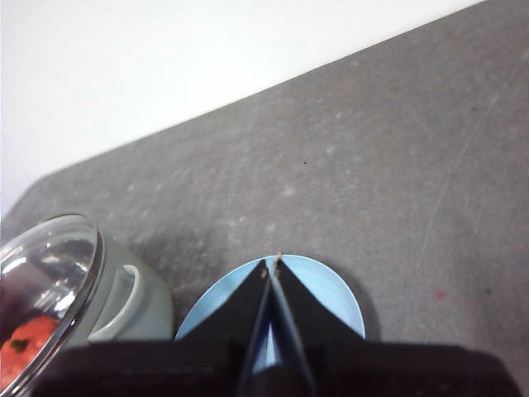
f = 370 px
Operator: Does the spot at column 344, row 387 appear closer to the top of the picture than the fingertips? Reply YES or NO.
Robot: NO
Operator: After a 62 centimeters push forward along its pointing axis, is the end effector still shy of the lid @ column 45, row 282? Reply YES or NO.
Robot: NO
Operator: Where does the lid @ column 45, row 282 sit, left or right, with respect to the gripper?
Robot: left
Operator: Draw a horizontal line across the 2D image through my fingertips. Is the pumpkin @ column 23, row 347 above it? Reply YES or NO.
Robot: NO
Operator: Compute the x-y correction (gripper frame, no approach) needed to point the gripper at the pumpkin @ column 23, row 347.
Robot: left by 23.7 centimeters, then down by 19.2 centimeters
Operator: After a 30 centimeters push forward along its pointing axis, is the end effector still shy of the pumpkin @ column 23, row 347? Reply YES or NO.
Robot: NO
